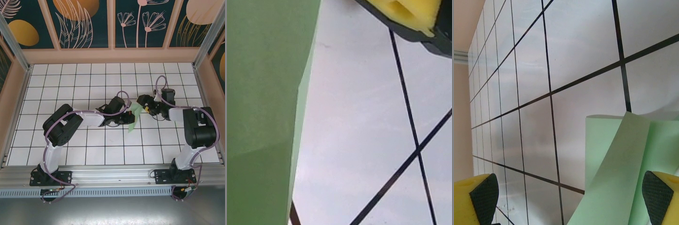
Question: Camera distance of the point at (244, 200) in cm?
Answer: around 11.3 centimetres

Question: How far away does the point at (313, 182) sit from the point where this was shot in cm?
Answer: around 14.7 centimetres

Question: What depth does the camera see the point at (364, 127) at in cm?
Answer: around 17.7 centimetres

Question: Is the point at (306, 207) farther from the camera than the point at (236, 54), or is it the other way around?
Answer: the point at (306, 207)

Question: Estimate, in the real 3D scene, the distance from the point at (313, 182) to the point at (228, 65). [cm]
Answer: around 6.1 centimetres

